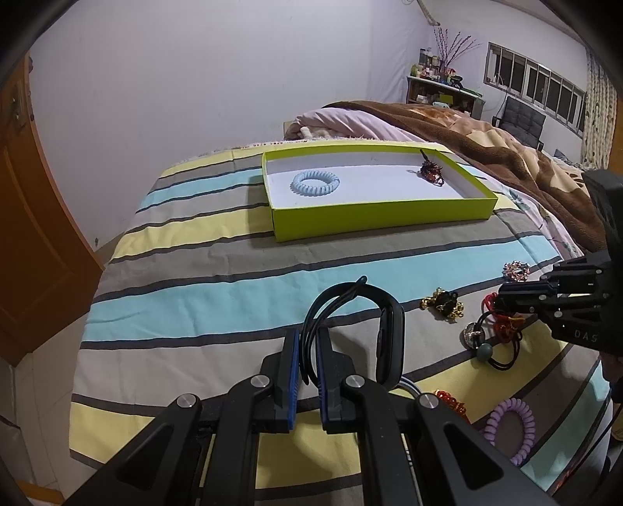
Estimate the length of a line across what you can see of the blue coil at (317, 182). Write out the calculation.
Actual size: about 5.7 cm
Opposite edges: (291, 182), (339, 182)
Apparent size = 339 - 291 = 48 px
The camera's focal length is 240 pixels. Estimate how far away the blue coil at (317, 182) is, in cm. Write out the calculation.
Distance from the camera = focal length * actual size / apparent size = 240 * 5.7 / 48 = 28.5 cm
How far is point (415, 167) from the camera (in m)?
0.330
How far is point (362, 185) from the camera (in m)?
0.280
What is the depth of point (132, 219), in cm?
25.2
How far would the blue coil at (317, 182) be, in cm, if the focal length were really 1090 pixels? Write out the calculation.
Distance from the camera = focal length * actual size / apparent size = 1090 * 5.7 / 48 = 129.4 cm
